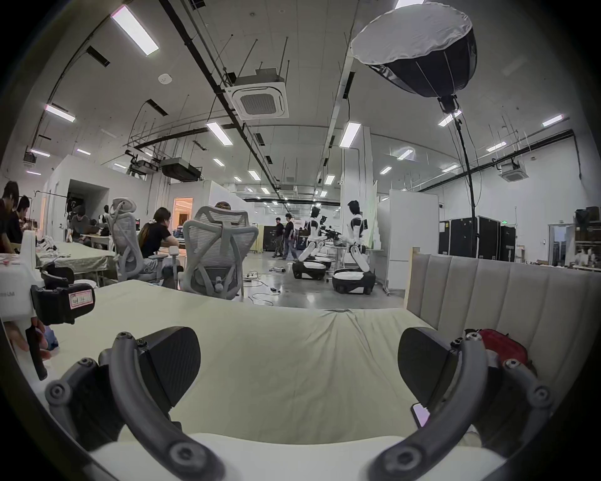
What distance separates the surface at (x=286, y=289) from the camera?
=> about 2.84 meters
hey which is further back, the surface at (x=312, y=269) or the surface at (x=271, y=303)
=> the surface at (x=312, y=269)
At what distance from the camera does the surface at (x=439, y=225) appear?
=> about 2.50 meters
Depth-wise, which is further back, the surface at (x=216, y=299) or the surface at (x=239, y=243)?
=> the surface at (x=239, y=243)
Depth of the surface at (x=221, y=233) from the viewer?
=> about 1.00 meters
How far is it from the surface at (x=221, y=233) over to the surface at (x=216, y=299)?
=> about 0.40 meters
